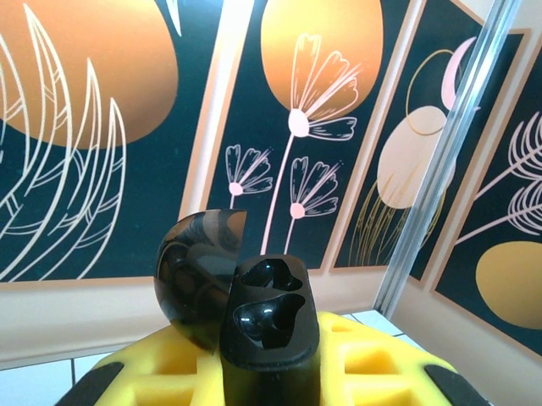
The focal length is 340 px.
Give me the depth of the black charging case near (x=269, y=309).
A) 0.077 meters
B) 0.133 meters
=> A
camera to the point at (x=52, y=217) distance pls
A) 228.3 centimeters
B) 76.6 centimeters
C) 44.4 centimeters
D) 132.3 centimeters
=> C
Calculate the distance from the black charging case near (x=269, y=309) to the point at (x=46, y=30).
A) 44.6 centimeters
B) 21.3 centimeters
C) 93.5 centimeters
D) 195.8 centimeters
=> A
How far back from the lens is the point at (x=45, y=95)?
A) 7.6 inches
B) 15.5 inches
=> B
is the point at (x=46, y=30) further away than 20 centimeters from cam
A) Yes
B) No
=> A
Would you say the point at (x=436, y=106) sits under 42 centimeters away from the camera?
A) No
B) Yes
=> A
